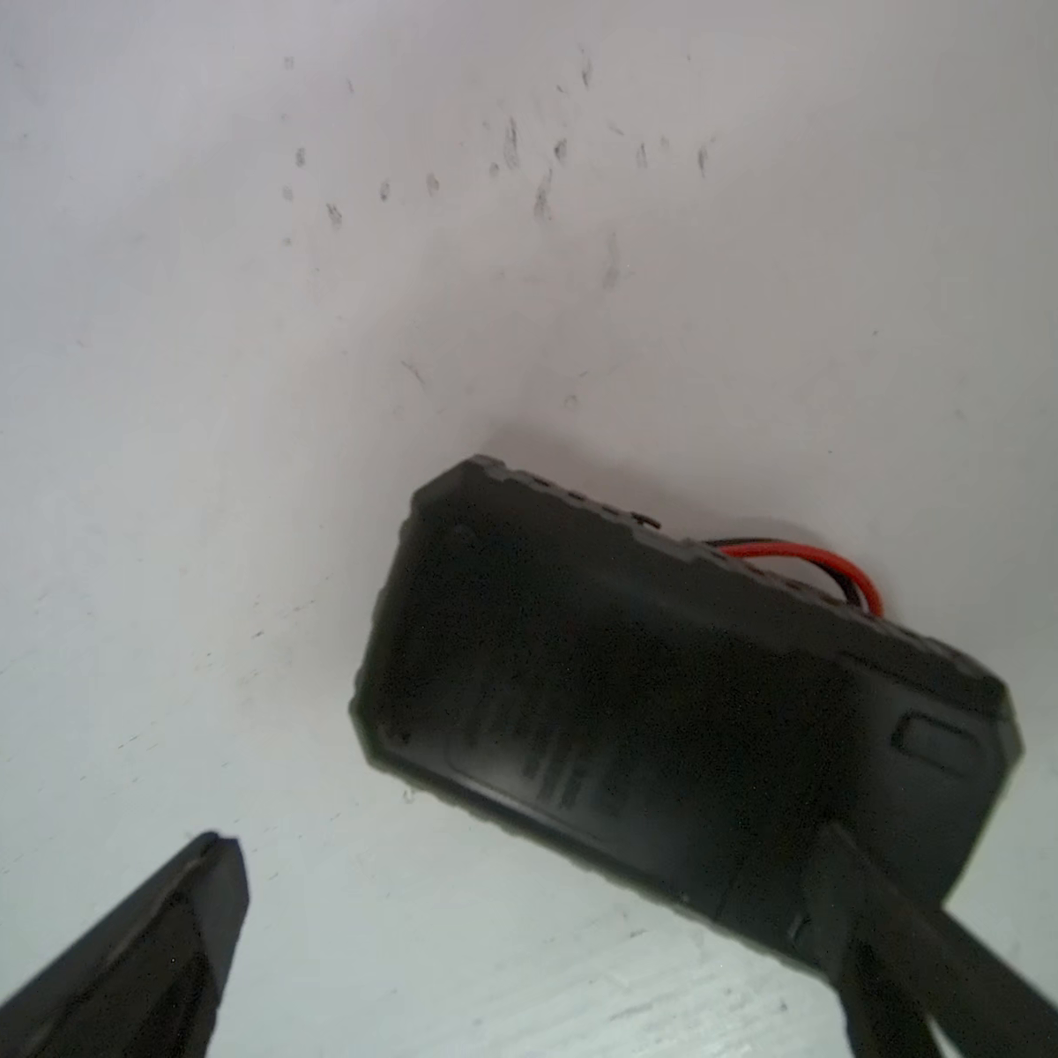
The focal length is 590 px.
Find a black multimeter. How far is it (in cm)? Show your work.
Pixel: (632, 696)
Opposite edges: (683, 910), (877, 591)
Apparent size = sqrt((877 - 683)**2 + (910 - 591)**2) = 373 px
Real size ~ 7.9 cm
Depth = focal length * real size / apparent size = 590 * 7.9 / 373 = 12.5 cm
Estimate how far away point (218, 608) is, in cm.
18.2
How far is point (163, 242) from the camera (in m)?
0.202
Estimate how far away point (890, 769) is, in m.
0.107
